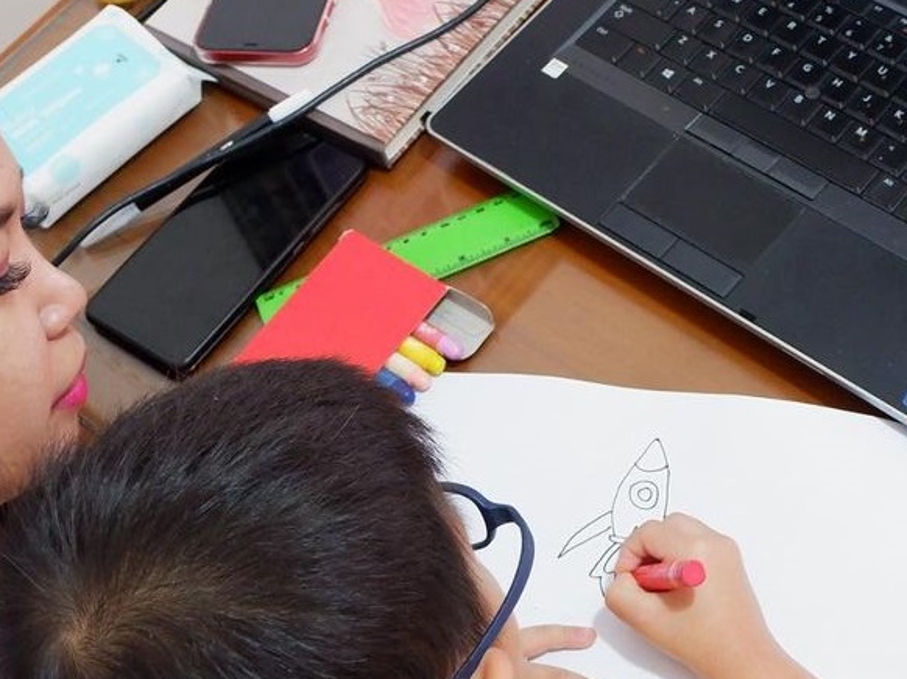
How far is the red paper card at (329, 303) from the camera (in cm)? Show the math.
Edges: (357, 231), (241, 363)
True size across the line of sight ~ 9.8 cm
Size in the image = sqrt((357 - 241)**2 + (363 - 231)**2) = 176 px
Focal length ~ 1490 px
Depth = focal length * true size / size in the image = 1490 * 9.8 / 176 = 83.0 cm
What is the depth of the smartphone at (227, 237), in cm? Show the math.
Edges: (328, 133), (127, 352)
True size across the line of sight ~ 17.7 cm
Size in the image = sqrt((328 - 127)**2 + (352 - 133)**2) = 297 px
Depth = focal length * true size / size in the image = 1490 * 17.7 / 297 = 88.8 cm
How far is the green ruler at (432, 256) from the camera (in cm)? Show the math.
Edges: (268, 321), (545, 208)
True size across the line of sight ~ 17.5 cm
Size in the image = sqrt((545 - 268)**2 + (321 - 208)**2) = 299 px
Depth = focal length * true size / size in the image = 1490 * 17.5 / 299 = 87.2 cm
